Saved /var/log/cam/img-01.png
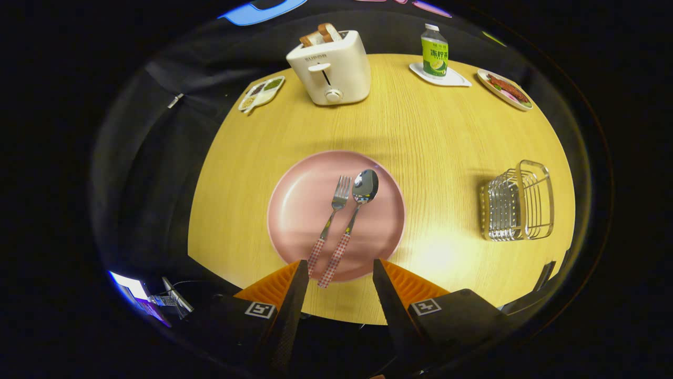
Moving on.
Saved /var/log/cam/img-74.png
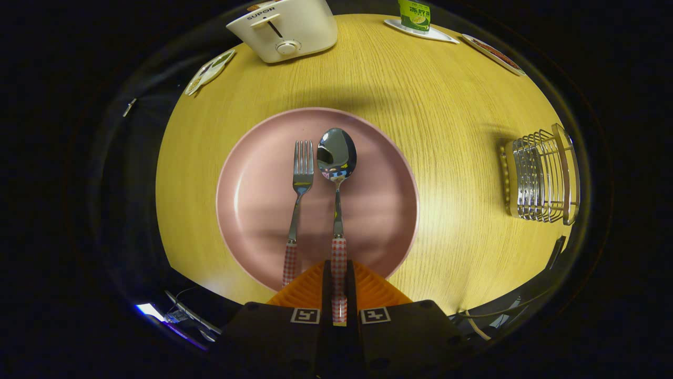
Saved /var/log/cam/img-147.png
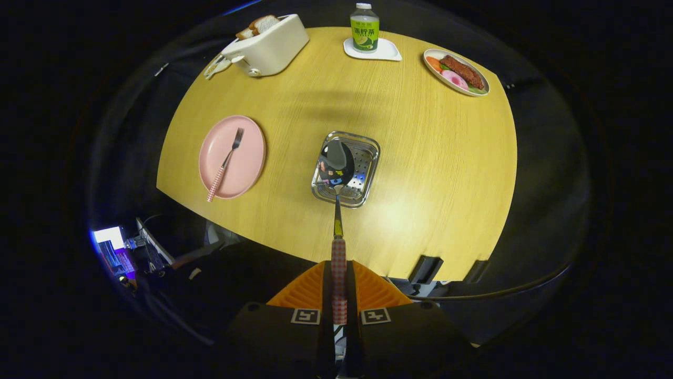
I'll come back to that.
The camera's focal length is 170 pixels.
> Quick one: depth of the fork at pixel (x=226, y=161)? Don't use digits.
Three hundred twenty-seven millimetres.
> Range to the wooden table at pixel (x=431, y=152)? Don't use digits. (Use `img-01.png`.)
Two hundred forty-four millimetres.
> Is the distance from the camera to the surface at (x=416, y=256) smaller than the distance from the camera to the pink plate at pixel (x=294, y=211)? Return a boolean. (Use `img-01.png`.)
True
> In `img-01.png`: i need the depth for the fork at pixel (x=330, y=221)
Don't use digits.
Two hundred forty-nine millimetres.
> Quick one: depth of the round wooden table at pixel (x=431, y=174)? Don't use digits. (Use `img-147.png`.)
Two hundred eighty-nine millimetres.
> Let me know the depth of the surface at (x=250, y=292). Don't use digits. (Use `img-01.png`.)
Eighty-two millimetres.
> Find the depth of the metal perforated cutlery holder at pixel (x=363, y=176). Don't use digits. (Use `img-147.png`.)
Two hundred ninety-four millimetres.
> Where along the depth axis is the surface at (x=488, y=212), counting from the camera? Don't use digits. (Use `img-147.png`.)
Two hundred seventy-nine millimetres.
